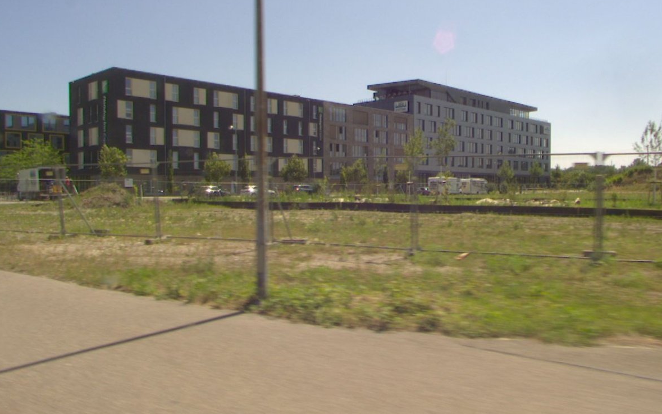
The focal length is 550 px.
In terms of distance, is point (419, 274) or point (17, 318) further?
point (419, 274)

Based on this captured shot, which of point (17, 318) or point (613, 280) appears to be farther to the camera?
point (613, 280)

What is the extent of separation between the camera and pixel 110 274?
8732 millimetres

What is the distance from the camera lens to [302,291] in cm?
707

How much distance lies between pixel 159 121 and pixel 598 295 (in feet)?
254

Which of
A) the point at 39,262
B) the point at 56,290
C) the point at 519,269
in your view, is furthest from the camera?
the point at 39,262

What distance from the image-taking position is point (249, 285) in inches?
289

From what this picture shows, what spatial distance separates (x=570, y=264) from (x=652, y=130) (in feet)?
88.8

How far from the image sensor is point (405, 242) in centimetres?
1355

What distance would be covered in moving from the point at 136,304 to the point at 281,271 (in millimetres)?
2568

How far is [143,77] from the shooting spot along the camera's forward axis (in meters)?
76.7

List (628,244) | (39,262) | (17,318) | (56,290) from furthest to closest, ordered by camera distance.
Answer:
(628,244), (39,262), (56,290), (17,318)

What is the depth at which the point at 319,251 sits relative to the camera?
39.3 feet

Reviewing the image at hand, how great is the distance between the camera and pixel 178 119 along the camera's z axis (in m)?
80.5

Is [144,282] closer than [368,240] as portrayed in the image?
Yes

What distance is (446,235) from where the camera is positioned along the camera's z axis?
16.0 meters

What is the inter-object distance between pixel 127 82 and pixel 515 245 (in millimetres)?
71517

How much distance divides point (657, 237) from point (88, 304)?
15100mm

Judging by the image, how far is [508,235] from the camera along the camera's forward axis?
15987 mm

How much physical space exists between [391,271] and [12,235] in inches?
520

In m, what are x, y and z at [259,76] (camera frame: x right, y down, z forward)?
(-0.82, -1.46, 6.51)

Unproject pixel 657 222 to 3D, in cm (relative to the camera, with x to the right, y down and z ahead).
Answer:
(1402, 67, 2240)

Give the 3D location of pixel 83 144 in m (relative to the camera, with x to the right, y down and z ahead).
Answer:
(-34.91, -8.60, 82.82)
